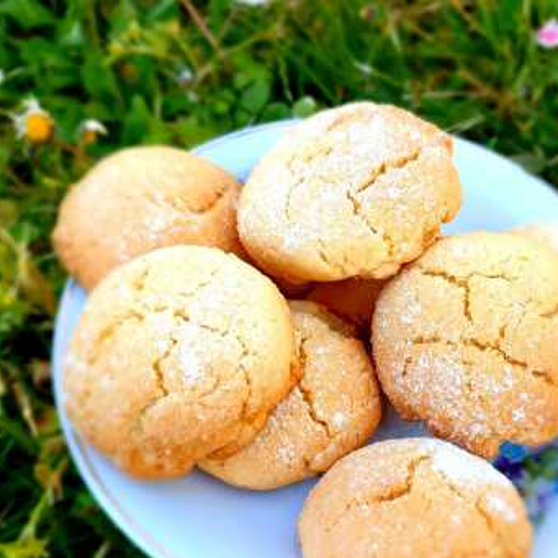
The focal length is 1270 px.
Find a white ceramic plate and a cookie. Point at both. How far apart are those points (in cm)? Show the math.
White ceramic plate: at (264, 524), depth: about 37.9 cm
Cookie: at (179, 360), depth: about 34.7 cm
Offset across the image: about 5.3 cm
Depth offset = 37.9 - 34.7 = 3.2 cm
Straight-line distance = sqrt(offset across the image^2 + depth offset^2) = sqrt(5.3^2 + 3.2^2) = 6.2 cm
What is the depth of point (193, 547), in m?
0.38
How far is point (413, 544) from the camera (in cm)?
33.9
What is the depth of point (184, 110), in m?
0.49
